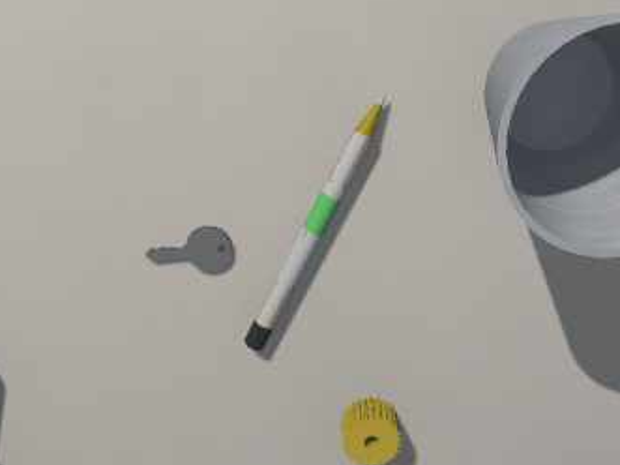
The estimated depth of the key located at (199, 250) from the camera is 396mm.
Seen from the camera, the gear located at (371, 432) lies at a depth of 410mm.
The range from the camera to the cup located at (613, 130) is 360mm.
The spot at (12, 186) sits 391mm from the camera.
In the real scene, the cup located at (613, 130) and the pen located at (313, 227) are separated by 137mm, point to point.
The pen located at (313, 227) lies at roughly 385mm from the camera.
